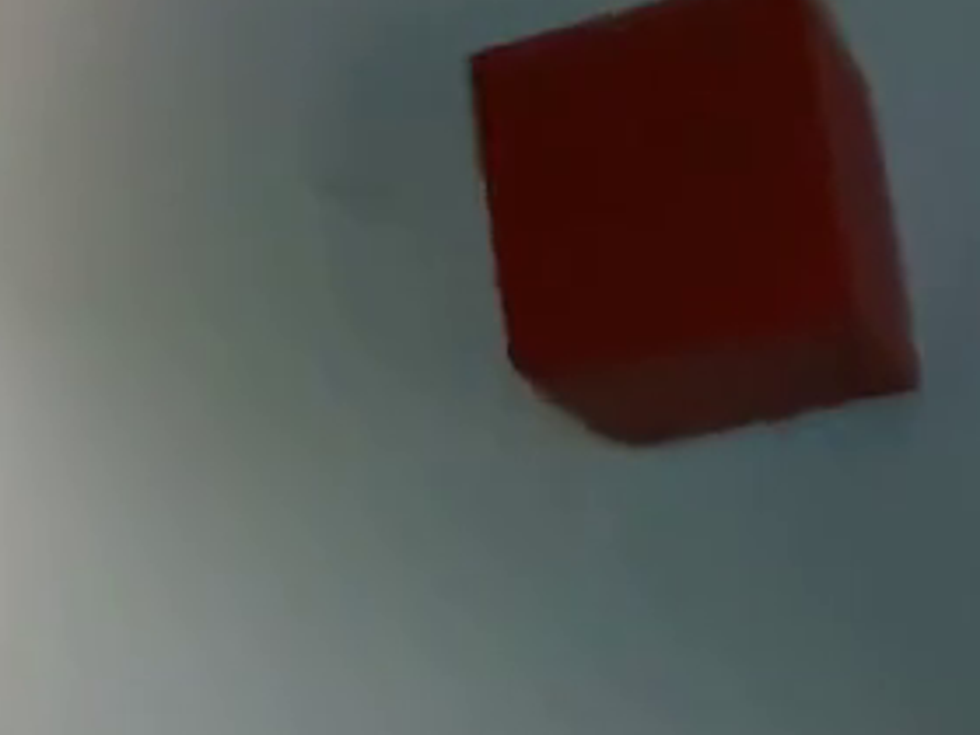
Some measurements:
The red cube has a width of 6.0 cm.
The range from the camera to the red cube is 29.2 cm.
